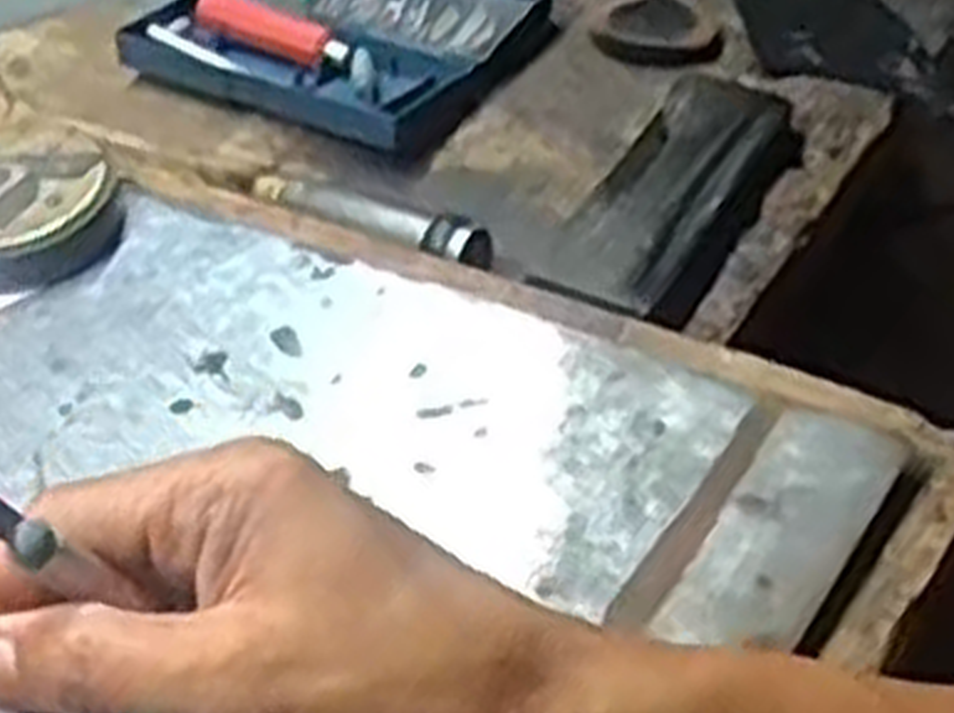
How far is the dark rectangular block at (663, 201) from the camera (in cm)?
62.6
